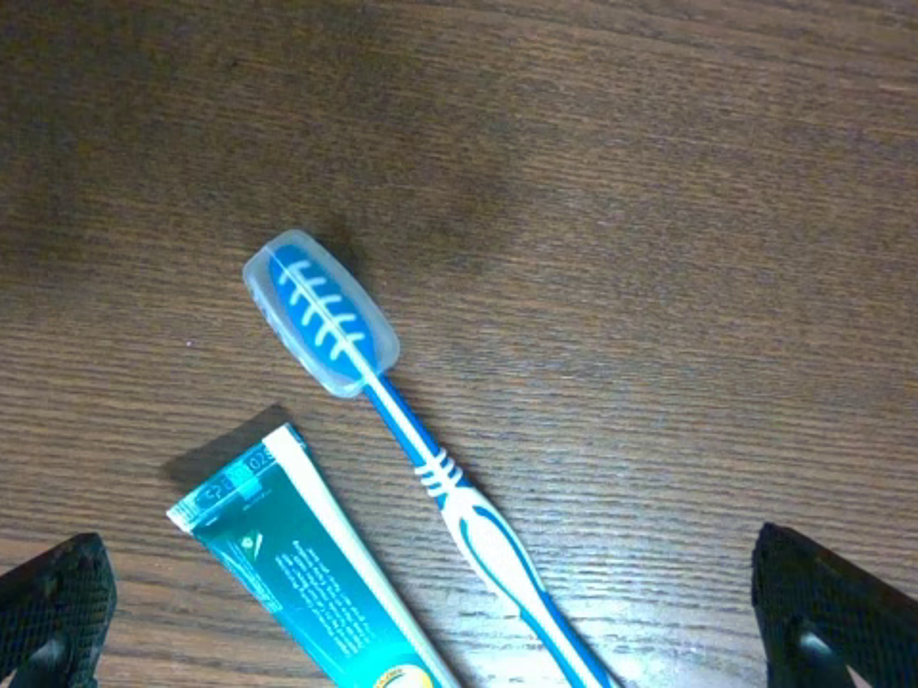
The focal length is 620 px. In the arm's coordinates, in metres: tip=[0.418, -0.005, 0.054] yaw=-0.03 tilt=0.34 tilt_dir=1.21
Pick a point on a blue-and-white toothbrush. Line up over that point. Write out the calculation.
Blue-and-white toothbrush: pixel (324, 316)
Spot straight below the gripper: (382, 455)
Offset right in the picture ≈ -0.014 m
Offset up in the picture ≈ 0.036 m
Picture right, in the arm's axes = (cos(yaw), sin(yaw)) = (cos(-0.03), sin(-0.03)) = (1.000, -0.030)
Picture up, in the arm's axes = (-sin(yaw), cos(yaw)) = (0.030, 1.000)
Move = offset right × picture right + offset up × picture up = -0.014 × (1.000, -0.030) + 0.036 × (0.030, 1.000) = (-0.013, 0.036) m
Target = tip + move = (0.418, -0.005) + (-0.013, 0.036) = (0.405, 0.031) m
Distance to move = √((-0.013)² + 0.036²) = 0.038 m
Already lined up (within 0.02 m)? 0.038 ≥ 0.02, so no
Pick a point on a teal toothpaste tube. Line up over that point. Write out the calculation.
Teal toothpaste tube: pixel (264, 516)
Spot straight below the gripper: (382, 455)
Offset right in the picture ≈ -0.029 m
Offset up in the picture ≈ -0.012 m
Picture right, in the arm's axes = (cos(yaw), sin(yaw)) = (cos(-0.03), sin(-0.03)) = (1.000, -0.030)
Picture up, in the arm's axes = (-sin(yaw), cos(yaw)) = (0.030, 1.000)
Move = offset right × picture right + offset up × picture up = -0.029 × (1.000, -0.030) + (-0.012) × (0.030, 1.000) = (-0.029, -0.011) m
Target = tip + move = (0.418, -0.005) + (-0.029, -0.011) = (0.389, -0.016) m
Distance to move = √((-0.029)² + (-0.011)²) = 0.031 m
Already lined up (within 0.02 m)? 0.031 ≥ 0.02, so no
